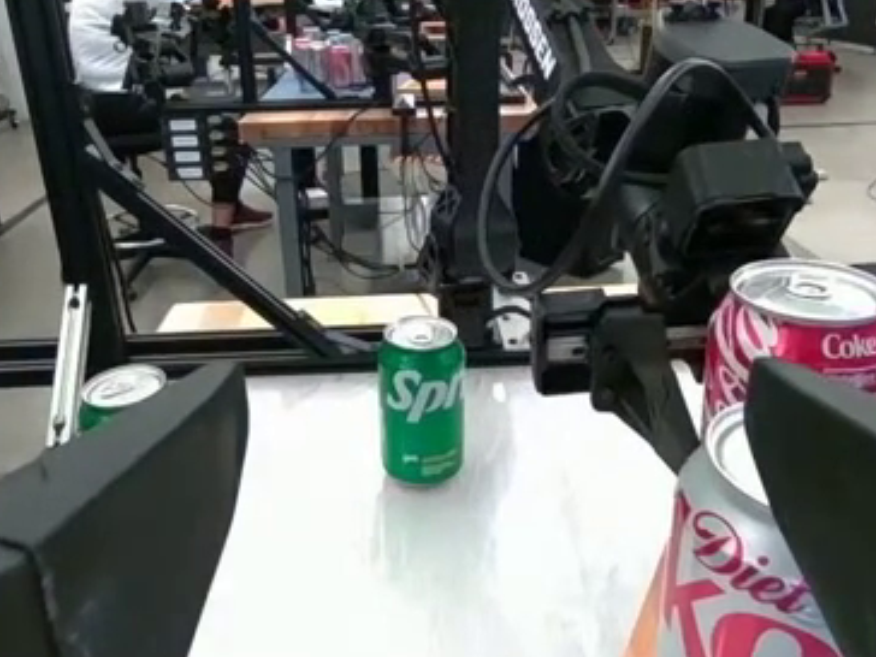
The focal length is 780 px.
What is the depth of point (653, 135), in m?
0.393
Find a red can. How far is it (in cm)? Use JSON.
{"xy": [807, 311], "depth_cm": 26.7}
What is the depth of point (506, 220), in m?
0.719
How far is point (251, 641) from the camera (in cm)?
49.7
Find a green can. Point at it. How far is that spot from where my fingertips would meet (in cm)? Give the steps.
Where the fingertips would meet: pixel (506, 413), depth: about 10.9 cm
Green can: pixel (422, 350), depth: about 57.1 cm
Ahead = object depth - fingertip depth = 57.1 - 10.9 = 46.2 cm
Right of the fingertips: about -1.6 cm
Down from the fingertips: about 3.3 cm
Distance = sqrt(ahead^2 + right^2 + down^2) = sqrt(46.2^2 + (-1.6)^2 + 3.3^2) = 46.3 cm
